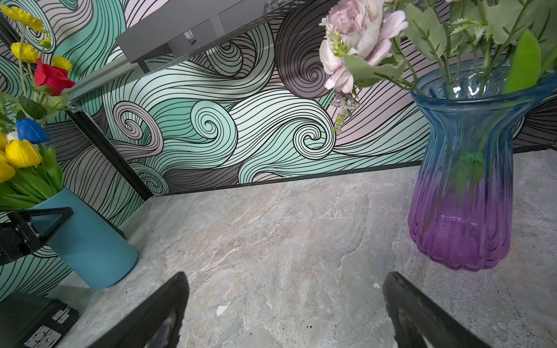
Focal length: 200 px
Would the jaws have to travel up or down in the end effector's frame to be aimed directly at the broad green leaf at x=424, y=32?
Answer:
up
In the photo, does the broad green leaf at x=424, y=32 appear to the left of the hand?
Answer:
no
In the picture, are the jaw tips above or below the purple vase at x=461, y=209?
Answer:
below
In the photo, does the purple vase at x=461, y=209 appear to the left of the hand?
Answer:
no
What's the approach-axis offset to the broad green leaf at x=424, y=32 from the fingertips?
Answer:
around 17.9cm
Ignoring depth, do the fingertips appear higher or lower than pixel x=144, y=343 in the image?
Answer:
higher
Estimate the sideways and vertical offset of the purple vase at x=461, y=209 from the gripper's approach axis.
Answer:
20.2cm right, 4.8cm down
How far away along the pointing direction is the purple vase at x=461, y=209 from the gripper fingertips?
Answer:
around 12.1cm
